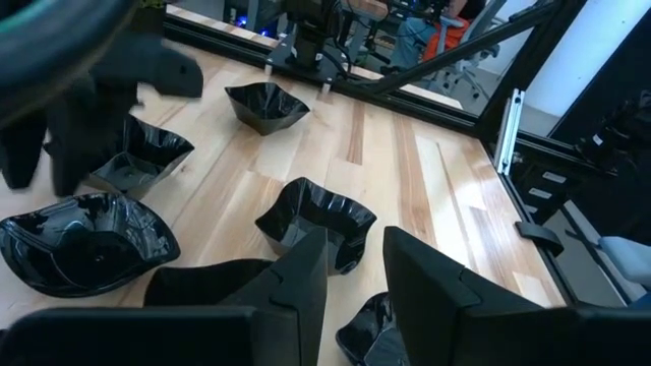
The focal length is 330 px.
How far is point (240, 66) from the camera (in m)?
0.557
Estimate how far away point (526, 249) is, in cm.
38.4
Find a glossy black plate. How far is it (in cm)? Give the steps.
Location: (79, 245)
Edge pixels: (73, 197), (103, 292)
Size in pixels = √((103 - 73)² + (292 - 197)²) = 100 px
Physical size ≈ 7.0 cm
Distance from the camera = focal length · physical size / size in pixels = 330 · 7.0 / 100 = 23.1 cm
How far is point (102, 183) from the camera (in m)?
0.274
